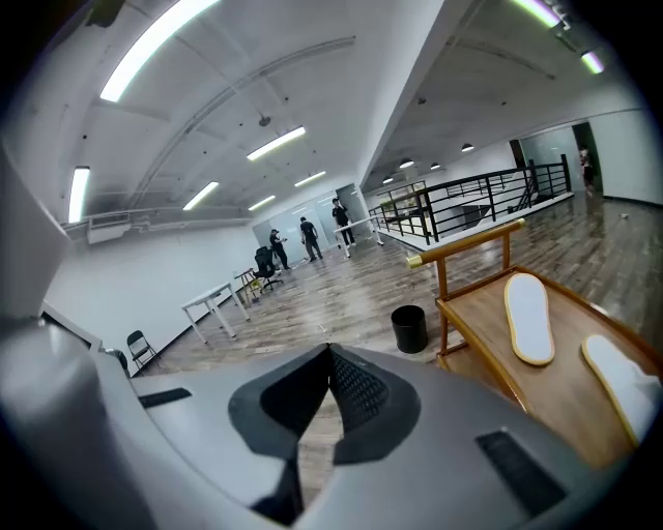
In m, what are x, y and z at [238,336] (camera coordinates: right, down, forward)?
(-1.358, 1.015, 2.041)

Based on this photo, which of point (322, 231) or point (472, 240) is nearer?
point (472, 240)

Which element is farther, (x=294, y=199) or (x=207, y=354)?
(x=294, y=199)

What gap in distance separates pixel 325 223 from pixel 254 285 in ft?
11.877

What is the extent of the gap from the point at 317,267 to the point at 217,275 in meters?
3.452

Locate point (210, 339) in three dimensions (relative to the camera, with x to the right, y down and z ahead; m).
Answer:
(-2.137, 1.259, 2.280)

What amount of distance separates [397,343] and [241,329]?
90.84 inches

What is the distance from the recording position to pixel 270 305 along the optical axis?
9.203 ft

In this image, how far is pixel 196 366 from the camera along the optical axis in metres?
1.544

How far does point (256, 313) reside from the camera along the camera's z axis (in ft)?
8.888

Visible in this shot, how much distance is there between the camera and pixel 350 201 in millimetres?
5741

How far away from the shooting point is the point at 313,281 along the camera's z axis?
10.790ft

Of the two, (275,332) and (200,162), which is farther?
(200,162)

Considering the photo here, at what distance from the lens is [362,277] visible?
8.106 feet

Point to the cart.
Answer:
(487, 334)

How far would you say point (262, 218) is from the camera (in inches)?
240.68

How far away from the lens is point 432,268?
183.0 cm

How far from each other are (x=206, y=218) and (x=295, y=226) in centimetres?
321.2
